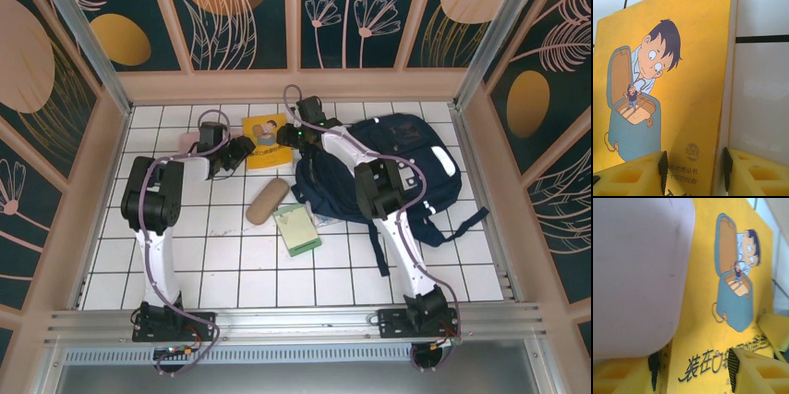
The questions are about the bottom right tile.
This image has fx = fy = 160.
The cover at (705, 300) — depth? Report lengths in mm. 115 millimetres
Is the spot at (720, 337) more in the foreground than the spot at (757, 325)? Yes
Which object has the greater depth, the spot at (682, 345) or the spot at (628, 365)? The spot at (682, 345)
